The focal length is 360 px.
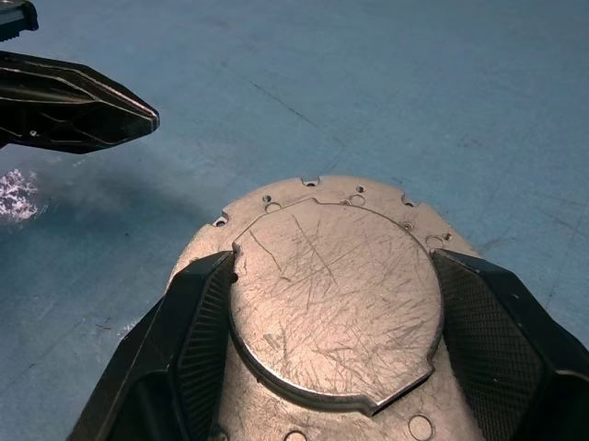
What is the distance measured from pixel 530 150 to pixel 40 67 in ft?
0.72

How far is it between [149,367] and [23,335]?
0.353 feet

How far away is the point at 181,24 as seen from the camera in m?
0.28

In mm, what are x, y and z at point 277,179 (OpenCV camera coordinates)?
(-6, -21, 183)

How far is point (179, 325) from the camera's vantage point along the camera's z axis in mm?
68

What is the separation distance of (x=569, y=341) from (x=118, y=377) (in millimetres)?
77

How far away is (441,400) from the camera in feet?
0.27

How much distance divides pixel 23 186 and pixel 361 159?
0.569 feet

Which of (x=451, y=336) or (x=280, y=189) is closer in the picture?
(x=451, y=336)

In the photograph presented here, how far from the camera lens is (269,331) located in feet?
0.29

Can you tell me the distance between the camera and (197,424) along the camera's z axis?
7.3 cm

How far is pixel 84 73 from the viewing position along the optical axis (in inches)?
5.02

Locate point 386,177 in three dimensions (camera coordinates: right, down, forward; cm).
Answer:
(4.8, -2.2, 18.1)

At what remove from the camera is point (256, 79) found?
23.5 cm

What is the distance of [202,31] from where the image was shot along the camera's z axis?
0.896 feet

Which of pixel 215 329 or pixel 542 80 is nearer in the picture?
pixel 215 329

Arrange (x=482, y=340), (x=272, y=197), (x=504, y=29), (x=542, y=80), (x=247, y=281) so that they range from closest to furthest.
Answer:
(x=482, y=340) < (x=247, y=281) < (x=272, y=197) < (x=542, y=80) < (x=504, y=29)

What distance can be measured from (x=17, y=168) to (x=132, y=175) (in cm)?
6.6

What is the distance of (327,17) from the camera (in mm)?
281

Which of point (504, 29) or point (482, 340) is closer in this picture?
point (482, 340)

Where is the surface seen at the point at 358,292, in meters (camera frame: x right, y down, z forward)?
(0.018, 0.019, 0.095)

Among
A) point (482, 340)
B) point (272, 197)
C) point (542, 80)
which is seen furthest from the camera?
point (542, 80)

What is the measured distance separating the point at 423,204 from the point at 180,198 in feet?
0.37
